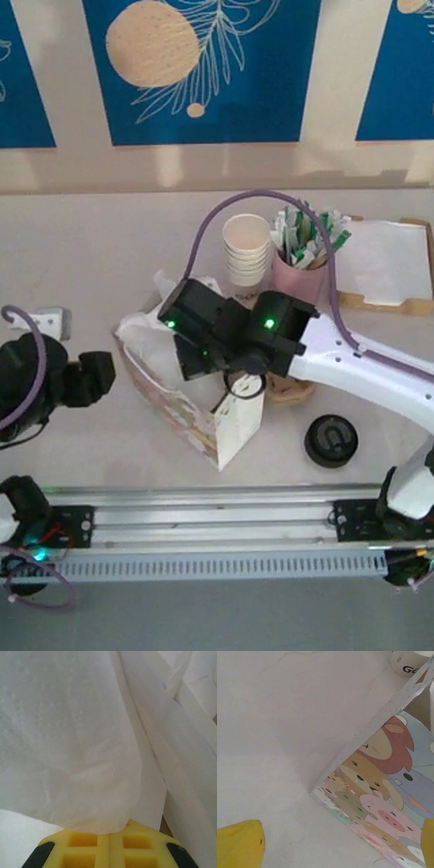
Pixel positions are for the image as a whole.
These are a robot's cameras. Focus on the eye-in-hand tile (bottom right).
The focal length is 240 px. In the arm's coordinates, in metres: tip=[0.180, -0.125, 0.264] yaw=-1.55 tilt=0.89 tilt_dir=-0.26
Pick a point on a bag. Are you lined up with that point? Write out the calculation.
Bag: at (400, 790)
Where the gripper would land if lowered straight down: (280, 838)
Gap right in the image ≈ 0.053 m
Gap up in the image ≈ 0.025 m
Image right, in the arm's axes = (cos(yaw), sin(yaw)) = (cos(-1.55), sin(-1.55)) = (0.021, -1.000)
Image up, in the arm's axes = (-sin(yaw), cos(yaw)) = (1.000, 0.021)
Move = gap right · image right + gap up · image up = 0.053 · (0.021, -1.000) + 0.025 · (1.000, 0.021) = (0.026, -0.052) m
Target = tip + move = (0.180, -0.125) + (0.026, -0.052) = (0.206, -0.177) m
Distance to move = √(0.026² + (-0.052)²) = 0.058 m
Lined up (within 0.02 m)? 0.058 ≥ 0.02, so no
